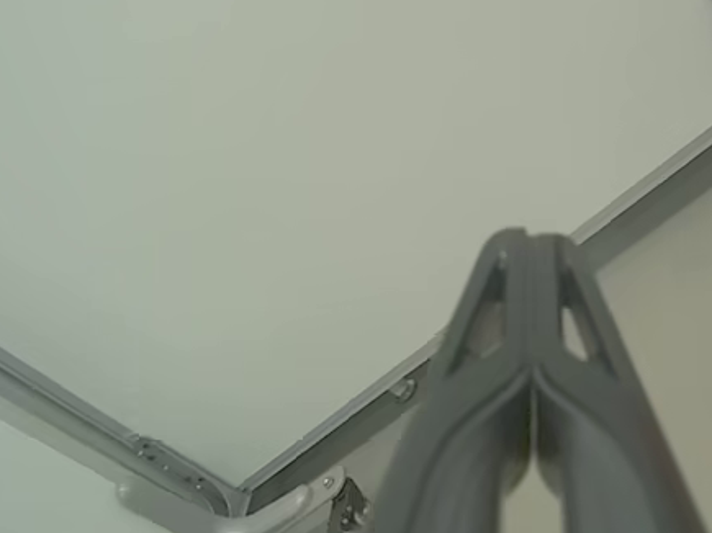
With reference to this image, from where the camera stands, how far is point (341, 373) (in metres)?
1.105

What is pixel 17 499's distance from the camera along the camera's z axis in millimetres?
977

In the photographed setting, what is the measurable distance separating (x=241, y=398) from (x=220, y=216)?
0.923 ft

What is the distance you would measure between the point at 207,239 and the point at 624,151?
508 mm

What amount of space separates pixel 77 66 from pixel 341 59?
0.920 ft

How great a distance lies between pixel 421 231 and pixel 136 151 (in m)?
0.336

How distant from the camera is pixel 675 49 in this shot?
81.5cm

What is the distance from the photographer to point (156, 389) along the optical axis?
114.4cm

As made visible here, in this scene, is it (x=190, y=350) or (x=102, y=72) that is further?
(x=190, y=350)

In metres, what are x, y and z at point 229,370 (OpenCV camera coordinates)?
(-0.160, 0.135, 1.118)

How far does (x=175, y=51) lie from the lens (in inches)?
34.77

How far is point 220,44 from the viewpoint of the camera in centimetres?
87.4

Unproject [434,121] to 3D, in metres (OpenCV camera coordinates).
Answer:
(0.088, -0.162, 0.894)

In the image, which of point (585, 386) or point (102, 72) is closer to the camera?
point (585, 386)

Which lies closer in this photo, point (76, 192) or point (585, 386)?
point (585, 386)

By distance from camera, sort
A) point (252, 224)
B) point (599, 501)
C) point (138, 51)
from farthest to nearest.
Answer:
point (252, 224)
point (138, 51)
point (599, 501)

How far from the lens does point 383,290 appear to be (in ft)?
3.370

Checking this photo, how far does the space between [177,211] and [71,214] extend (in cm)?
12.3

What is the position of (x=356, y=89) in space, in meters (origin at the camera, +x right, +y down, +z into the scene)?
(0.000, -0.195, 0.884)

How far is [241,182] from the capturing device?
0.961 m

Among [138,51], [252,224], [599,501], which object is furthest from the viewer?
[252,224]

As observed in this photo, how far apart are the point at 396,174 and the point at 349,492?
402 millimetres

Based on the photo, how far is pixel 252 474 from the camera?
1.220m
